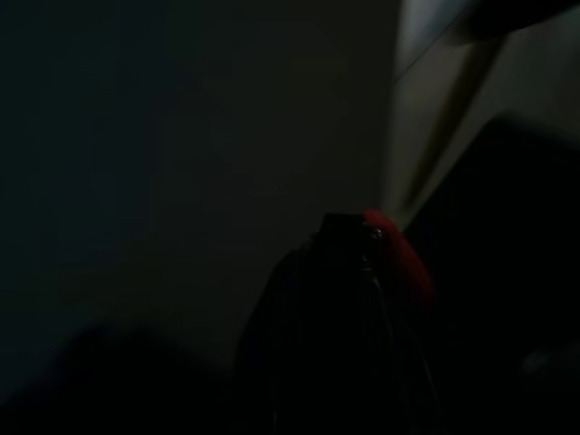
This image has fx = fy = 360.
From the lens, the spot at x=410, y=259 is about 10.6cm away.
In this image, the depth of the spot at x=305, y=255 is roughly 9.0cm.
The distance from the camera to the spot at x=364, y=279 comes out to 8.4cm.
